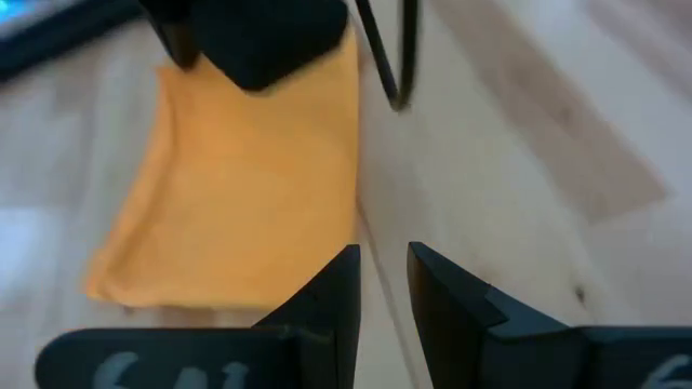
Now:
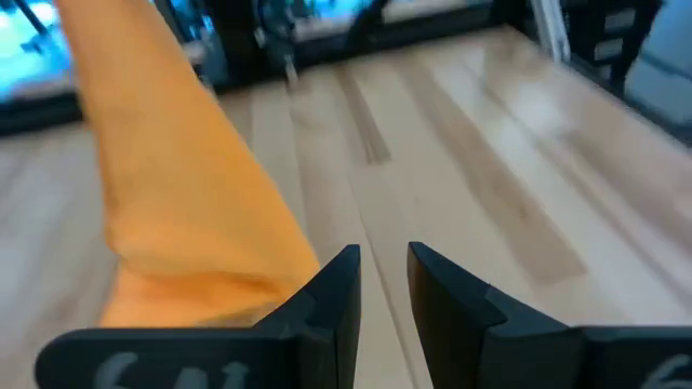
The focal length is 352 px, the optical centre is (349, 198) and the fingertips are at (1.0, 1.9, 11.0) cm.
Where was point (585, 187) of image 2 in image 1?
[667, 64]
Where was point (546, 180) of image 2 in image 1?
[603, 64]
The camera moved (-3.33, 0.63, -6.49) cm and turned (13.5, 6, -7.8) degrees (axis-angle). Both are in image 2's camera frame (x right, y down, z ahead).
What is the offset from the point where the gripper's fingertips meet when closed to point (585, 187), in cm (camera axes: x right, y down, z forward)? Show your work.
In image 1: (667, 64)
Lens distortion: small
Corrected for the turn = (667, 64) rotated by (-13.5, -6, 7.8) degrees = (602, 195)
Parallax in x = 602 - 585 = 17 px
Pixels from centre = 602 - 349 = 253 px
Depth = (focal length · move right - pixels from centre · move ahead) / parallax = (352 · (-3.33) - 253 · (-6.49)) / 17 = (-1172.16 - (-1641.97)) / 17 = 469.81 / 17 = 27.6 cm
Right of the camera ≈ 18.8 cm
Down from the camera ≈ -0.9 cm
Offset = (right, down, depth) - fingertips = (18.8, -0.9, 27.6) - (1.0, 1.9, 11.0) = (17.8, -2.8, 16.6) cm
Would closing now pinch that exact spot? no
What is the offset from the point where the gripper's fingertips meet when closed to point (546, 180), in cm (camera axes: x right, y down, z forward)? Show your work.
In image 1: (603, 64)
Lens distortion: small
Corrected for the turn = (603, 64) rotated by (-13.5, -6, 7.8) degrees = (549, 187)
Parallax in y = 187 - 180 = 7 px, too small to triangulate
Estimated depth ≈ 28.4 cm
Right of the camera ≈ 16.1 cm
Down from the camera ≈ -1.4 cm
Offset = (right, down, depth) - fingertips = (16.1, -1.4, 28.4) - (1.0, 1.9, 11.0) = (15.1, -3.3, 17.4) cm
Would closing now pinch that exact spot? no
